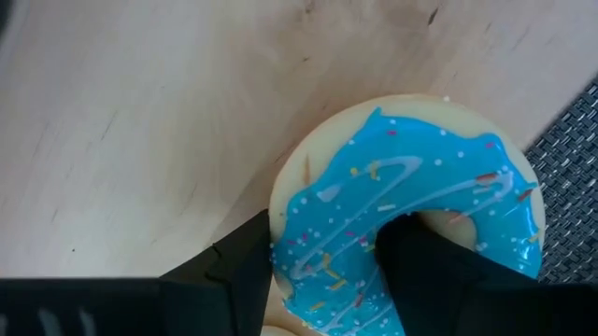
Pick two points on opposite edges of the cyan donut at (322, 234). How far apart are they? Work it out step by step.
Real size: about 7.2 cm
Edges: (274, 269), (524, 156)
Apparent size = sqrt((524 - 274)^2 + (269 - 156)^2) = 274 px
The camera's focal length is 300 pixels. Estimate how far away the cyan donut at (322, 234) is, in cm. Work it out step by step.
Depth = focal length * real size / apparent size = 300 * 7.2 / 274 = 7.9 cm
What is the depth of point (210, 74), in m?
0.095
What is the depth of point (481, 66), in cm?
9.3
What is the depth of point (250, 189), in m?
0.107
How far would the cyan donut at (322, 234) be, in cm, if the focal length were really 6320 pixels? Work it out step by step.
Depth = focal length * real size / apparent size = 6320 * 7.2 / 274 = 166.1 cm
